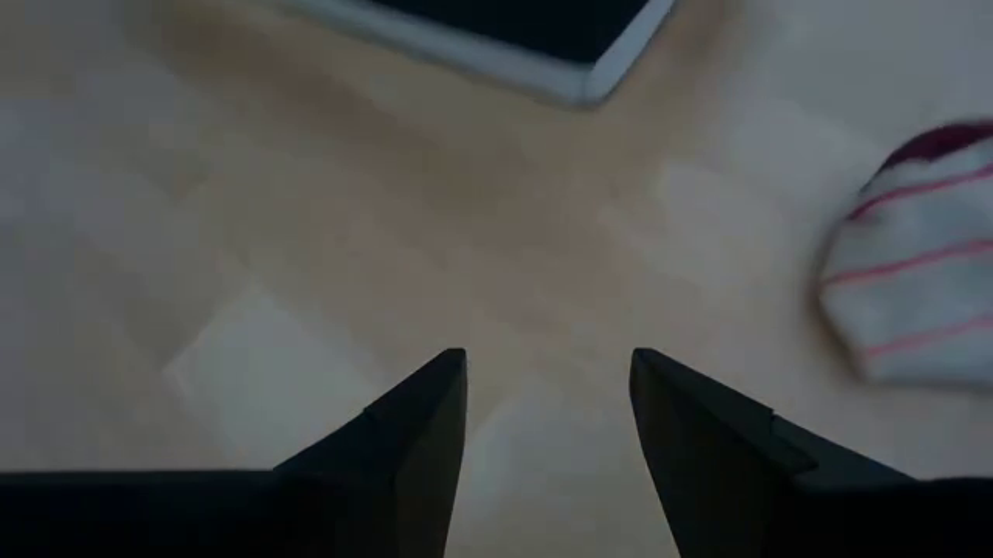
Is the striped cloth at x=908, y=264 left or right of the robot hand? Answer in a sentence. The lateral correction needed for the striped cloth at x=908, y=264 is to the right.
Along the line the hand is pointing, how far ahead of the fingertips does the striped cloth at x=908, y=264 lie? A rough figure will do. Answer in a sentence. Moving straight along its axis, the tool tip reaches the level of the striped cloth at x=908, y=264 after 5 cm.
